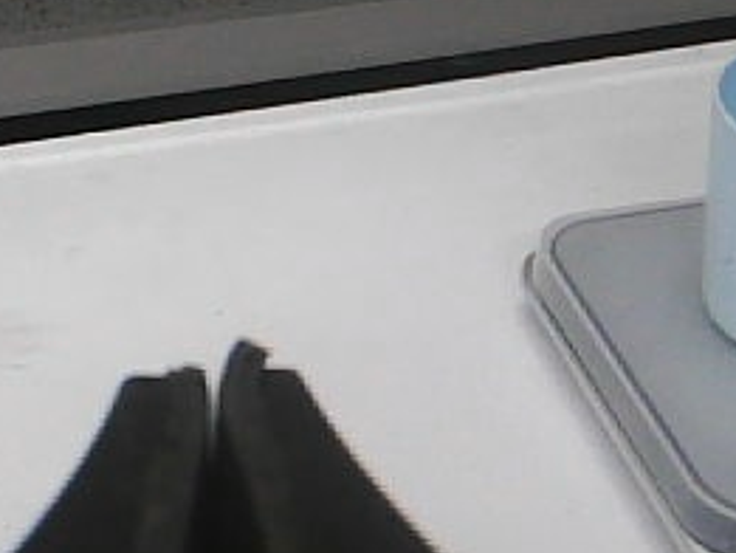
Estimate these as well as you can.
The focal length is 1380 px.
Operator: the surface at (503, 317) or the surface at (305, 540) nearer to camera
Tell me briefly.
Robot: The nearer one is the surface at (305, 540).
Operator: What is the depth value of the surface at (362, 455)? No need to be exact. Tell me briefly.
Robot: Approximately 19 inches.
Operator: I'm wondering how far the surface at (503, 317) is from the surface at (224, 379). No need to be exact. Tell me briefly.
Robot: About 16 inches.
Operator: What's the distance to the surface at (697, 520) from the camera position? No need to be exact. Tell me briefly.
Robot: 17 inches.
